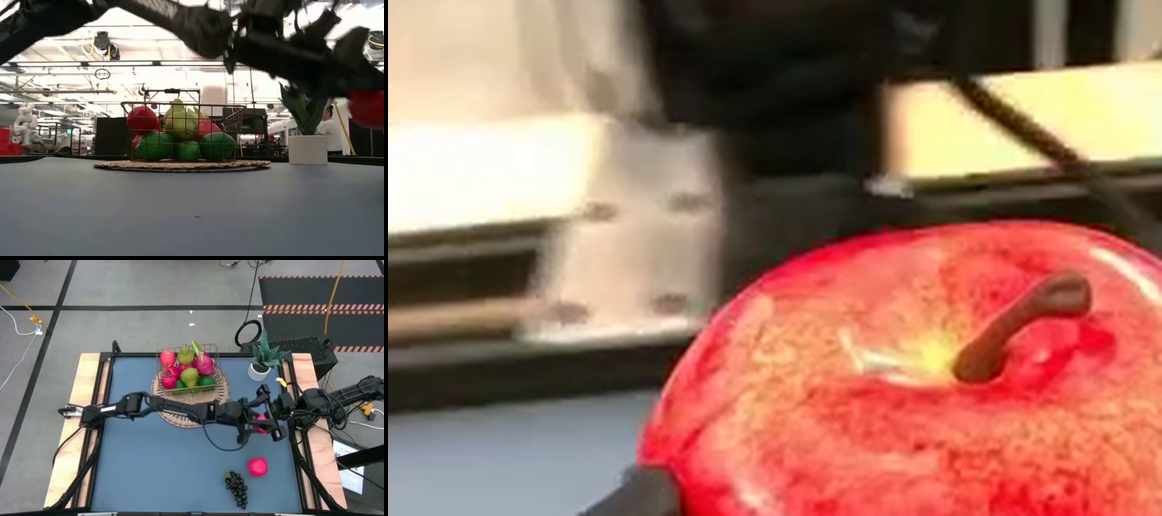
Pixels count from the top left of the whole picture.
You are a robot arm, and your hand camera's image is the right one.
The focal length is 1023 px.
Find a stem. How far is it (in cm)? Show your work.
Location: (1000, 332)
Edges: (952, 375), (1086, 281)
Span in the image = sqrt((1086 - 952)**2 + (375 - 281)**2) = 164 px
Physical span ~ 1.7 cm
Depth = focal length * physical span / span in the image = 1023 * 1.7 / 164 = 10.6 cm
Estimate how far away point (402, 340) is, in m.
0.297
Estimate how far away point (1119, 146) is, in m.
0.364
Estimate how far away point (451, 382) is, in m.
0.292
